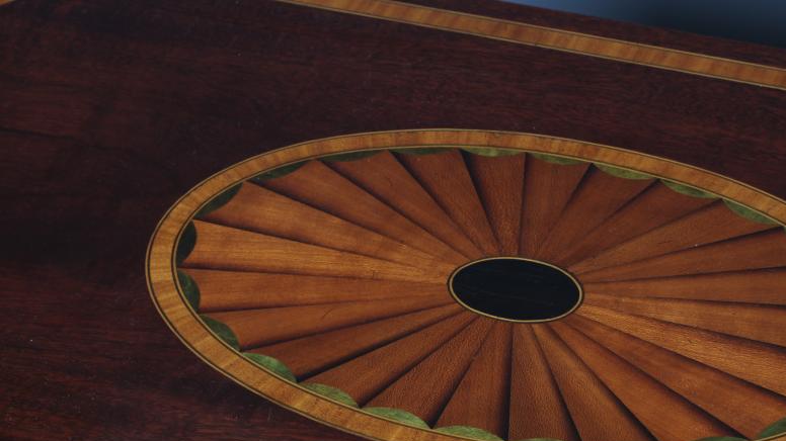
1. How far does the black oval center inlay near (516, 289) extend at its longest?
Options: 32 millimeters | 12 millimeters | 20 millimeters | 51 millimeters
51 millimeters
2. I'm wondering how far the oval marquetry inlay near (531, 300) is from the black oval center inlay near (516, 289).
9 millimeters.
